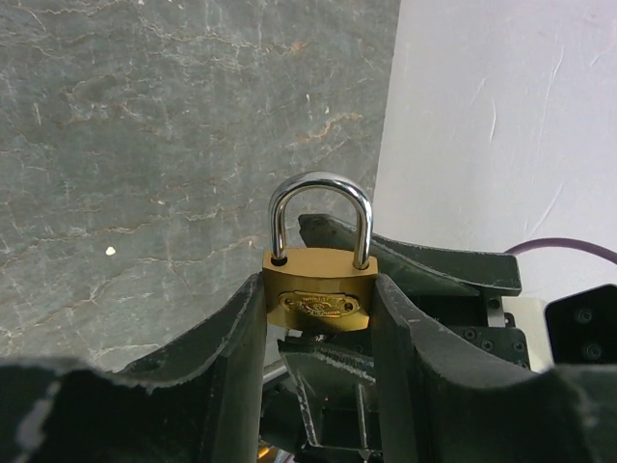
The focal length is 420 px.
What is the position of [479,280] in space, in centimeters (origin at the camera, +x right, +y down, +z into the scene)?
(8.4, 2.4, 20.2)

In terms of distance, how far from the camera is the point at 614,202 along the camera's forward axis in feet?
1.84

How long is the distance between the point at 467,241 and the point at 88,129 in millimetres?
563

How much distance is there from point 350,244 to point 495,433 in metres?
0.13

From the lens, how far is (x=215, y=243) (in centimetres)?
39.9

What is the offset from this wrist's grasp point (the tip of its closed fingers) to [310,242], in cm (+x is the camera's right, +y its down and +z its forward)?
(-0.3, -1.4, 2.3)

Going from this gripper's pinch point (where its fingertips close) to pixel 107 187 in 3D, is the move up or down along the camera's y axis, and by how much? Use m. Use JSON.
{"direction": "up", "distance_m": 0.050}

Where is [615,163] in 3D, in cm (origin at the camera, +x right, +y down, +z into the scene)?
(42.8, -9.5, 55.9)

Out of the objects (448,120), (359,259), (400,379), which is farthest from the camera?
(448,120)

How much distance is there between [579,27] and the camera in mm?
576

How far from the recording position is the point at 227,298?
426 mm

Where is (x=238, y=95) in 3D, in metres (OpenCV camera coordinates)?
(-0.065, -0.127, 0.393)

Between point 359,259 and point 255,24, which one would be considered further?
point 255,24

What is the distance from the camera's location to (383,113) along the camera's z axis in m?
0.67

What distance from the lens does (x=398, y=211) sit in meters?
0.72

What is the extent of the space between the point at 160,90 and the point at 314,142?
0.23 meters

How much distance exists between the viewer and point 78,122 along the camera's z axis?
276mm

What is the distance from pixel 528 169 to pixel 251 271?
0.45 metres

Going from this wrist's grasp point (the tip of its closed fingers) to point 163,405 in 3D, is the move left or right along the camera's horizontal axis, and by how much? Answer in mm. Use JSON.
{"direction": "left", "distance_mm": 21}

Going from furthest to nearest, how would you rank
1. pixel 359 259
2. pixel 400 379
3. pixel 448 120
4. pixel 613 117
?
1. pixel 448 120
2. pixel 613 117
3. pixel 359 259
4. pixel 400 379

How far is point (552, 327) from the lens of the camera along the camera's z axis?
21.0cm

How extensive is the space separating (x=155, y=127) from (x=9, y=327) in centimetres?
16.6

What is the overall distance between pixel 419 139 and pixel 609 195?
0.29m

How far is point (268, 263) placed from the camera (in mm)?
137

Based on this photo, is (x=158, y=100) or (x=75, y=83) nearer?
(x=75, y=83)

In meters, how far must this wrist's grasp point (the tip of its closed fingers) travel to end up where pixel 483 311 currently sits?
0.11

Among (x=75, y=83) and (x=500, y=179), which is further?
(x=500, y=179)
